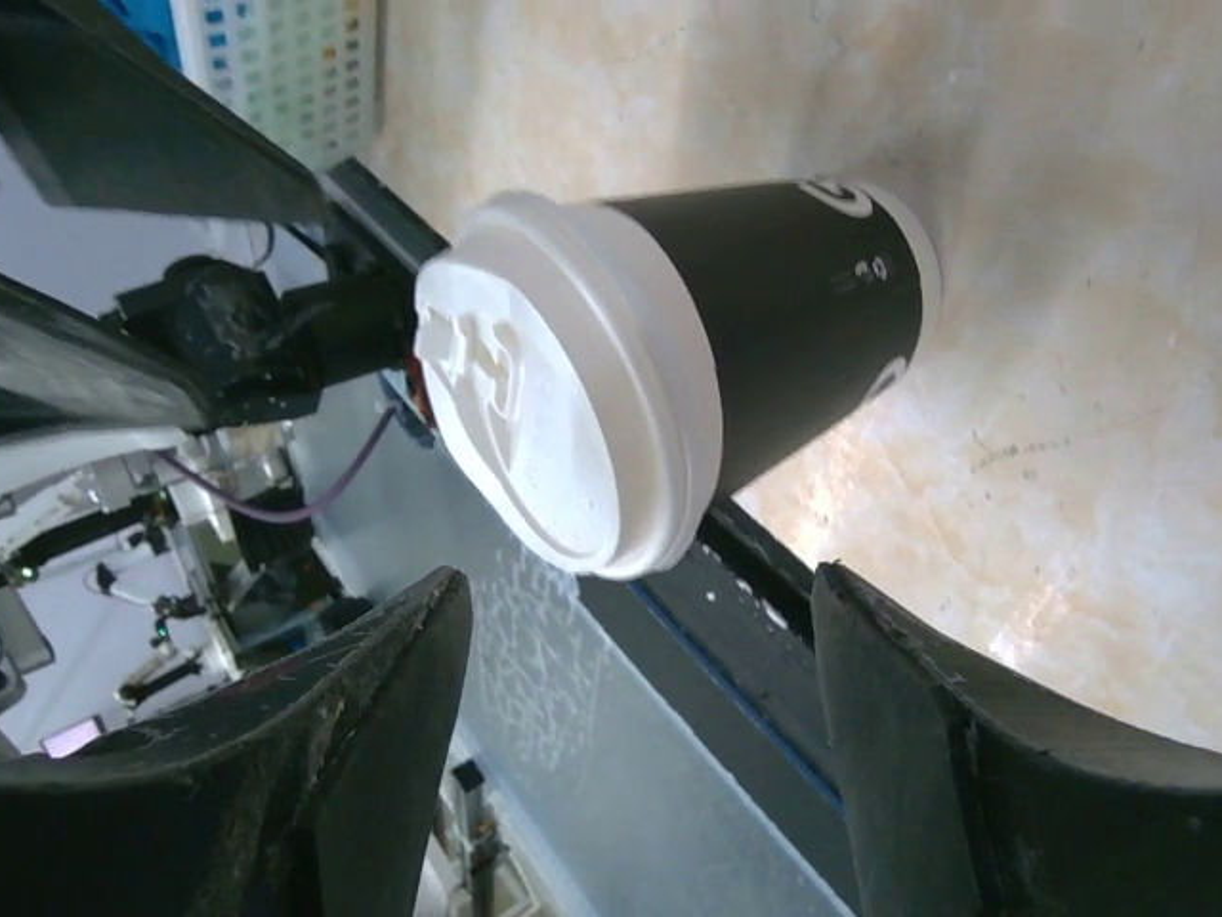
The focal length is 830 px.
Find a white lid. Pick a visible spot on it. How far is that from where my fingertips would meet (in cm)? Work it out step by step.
Where the fingertips would meet: pixel (641, 578), depth ≈ 14.9 cm
White lid: pixel (564, 354), depth ≈ 15.1 cm
Forward = object depth - fingertip depth = 15.1 - 14.9 = 0.2 cm
Right of the fingertips ≈ -1.4 cm
Down from the fingertips ≈ -4.1 cm
Distance = √(forward² + right² + down²) = √(0.2² + (-1.4)² + (-4.1)²) = 4.3 cm
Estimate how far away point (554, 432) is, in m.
0.175
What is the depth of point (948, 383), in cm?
23.5
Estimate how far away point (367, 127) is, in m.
0.451
